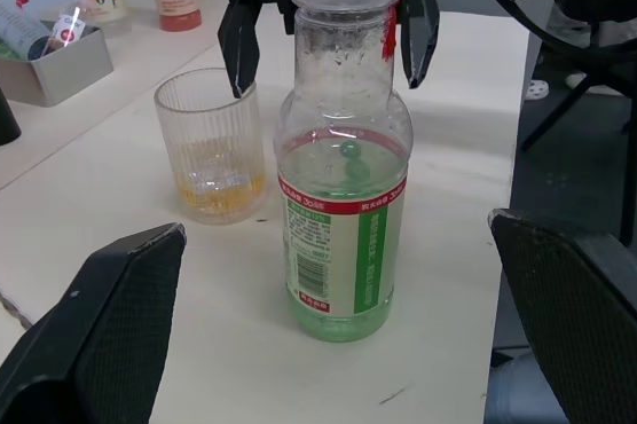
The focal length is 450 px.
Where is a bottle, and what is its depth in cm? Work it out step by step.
Position in the image: (344, 141)
Endpoints: (276, 136), (413, 136)
Apparent span = 413 - 276 = 137 px
True span ≈ 5.9 cm
Depth = focal length × true span / apparent span = 450 × 5.9 / 137 = 19.4 cm
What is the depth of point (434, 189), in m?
0.347
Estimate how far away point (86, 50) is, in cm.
51.6
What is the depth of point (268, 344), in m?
0.250
